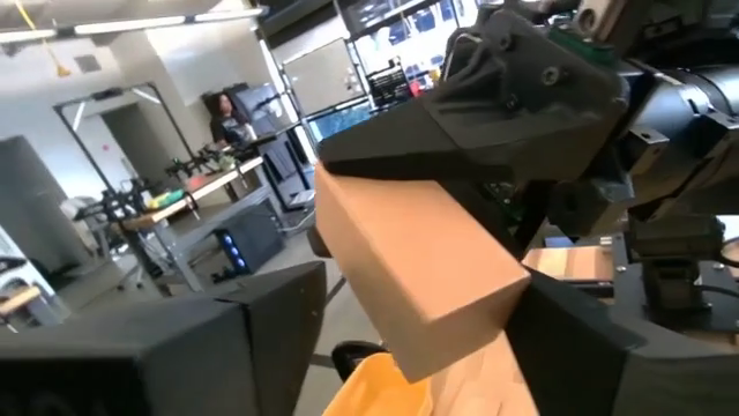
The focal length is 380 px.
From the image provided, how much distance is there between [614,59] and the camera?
0.101 metres

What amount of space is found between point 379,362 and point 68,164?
4.658m

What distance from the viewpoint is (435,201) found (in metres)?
0.095

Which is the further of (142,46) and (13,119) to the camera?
(142,46)

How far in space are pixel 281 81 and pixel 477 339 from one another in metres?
5.270

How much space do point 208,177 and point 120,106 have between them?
1360 mm

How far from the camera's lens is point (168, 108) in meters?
3.906

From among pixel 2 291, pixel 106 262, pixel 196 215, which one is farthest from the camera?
pixel 106 262

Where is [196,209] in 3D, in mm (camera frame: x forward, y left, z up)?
(3242, 1534, 18)

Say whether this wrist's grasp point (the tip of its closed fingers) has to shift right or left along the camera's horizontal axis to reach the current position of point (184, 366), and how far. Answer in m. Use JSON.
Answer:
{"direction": "left", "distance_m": 0.032}

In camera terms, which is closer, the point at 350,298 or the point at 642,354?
the point at 642,354

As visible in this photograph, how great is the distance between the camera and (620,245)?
1.916 feet

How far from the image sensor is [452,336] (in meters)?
0.080

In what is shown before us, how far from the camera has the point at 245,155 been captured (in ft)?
12.827

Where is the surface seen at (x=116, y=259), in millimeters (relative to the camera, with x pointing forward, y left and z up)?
(4320, 2999, -555)

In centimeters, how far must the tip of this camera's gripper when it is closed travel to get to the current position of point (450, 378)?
45.7

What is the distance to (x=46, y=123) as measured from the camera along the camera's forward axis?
3.752 meters

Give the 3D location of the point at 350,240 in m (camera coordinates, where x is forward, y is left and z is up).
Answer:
(0.093, 0.006, -0.007)

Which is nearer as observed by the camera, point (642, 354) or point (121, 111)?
point (642, 354)

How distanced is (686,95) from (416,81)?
445.3 centimetres

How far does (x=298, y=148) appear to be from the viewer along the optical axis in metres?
4.703

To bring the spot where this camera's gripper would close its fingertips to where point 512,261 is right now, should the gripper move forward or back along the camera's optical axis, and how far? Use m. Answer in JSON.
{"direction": "back", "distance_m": 0.026}

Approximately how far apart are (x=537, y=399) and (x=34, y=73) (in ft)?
17.016

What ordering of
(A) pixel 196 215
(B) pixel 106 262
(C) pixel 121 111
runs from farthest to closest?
(B) pixel 106 262
(C) pixel 121 111
(A) pixel 196 215

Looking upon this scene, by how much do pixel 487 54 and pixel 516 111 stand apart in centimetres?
2.3

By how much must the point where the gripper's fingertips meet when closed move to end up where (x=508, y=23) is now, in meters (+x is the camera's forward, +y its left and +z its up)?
(0.006, -0.032, 0.077)

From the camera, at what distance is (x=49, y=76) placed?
377.9cm
